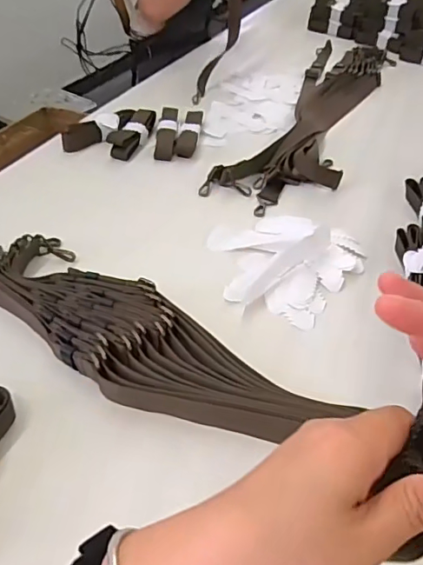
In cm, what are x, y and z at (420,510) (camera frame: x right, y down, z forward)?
(8.4, 9.2, 20.3)

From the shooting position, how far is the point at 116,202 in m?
0.94

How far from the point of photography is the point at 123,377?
593 mm

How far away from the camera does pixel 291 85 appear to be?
1.38 metres

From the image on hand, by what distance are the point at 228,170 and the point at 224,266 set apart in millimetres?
252

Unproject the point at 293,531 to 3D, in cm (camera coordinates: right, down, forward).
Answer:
(3.1, 9.4, 19.2)

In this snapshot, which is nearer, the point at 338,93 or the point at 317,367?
the point at 317,367

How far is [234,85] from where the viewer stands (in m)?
1.37

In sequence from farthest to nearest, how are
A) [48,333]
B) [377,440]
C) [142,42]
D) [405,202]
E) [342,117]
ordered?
[142,42], [342,117], [405,202], [48,333], [377,440]

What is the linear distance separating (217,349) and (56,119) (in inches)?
45.86

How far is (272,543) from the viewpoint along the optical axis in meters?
0.19

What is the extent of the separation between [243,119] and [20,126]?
2.245 feet

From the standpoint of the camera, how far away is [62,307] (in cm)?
66.1

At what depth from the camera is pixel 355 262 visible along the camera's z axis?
78.8 centimetres

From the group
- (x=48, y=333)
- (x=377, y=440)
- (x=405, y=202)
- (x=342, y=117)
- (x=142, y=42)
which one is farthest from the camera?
(x=142, y=42)

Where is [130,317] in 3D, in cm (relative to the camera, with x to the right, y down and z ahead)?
(-10.3, 4.5, 64.9)

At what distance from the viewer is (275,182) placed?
988 mm

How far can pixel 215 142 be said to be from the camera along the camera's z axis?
112.5cm

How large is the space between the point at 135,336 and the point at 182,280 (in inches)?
6.19

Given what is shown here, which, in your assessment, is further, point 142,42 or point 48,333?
point 142,42

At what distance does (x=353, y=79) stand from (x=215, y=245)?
0.81m

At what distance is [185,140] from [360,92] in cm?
57.0
